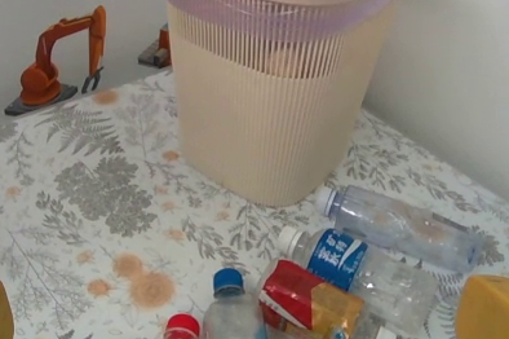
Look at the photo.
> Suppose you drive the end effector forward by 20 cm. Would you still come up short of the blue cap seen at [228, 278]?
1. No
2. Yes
2
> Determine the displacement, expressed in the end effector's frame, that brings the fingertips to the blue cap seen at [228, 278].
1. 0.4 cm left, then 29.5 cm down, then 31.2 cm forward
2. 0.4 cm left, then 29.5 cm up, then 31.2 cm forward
1
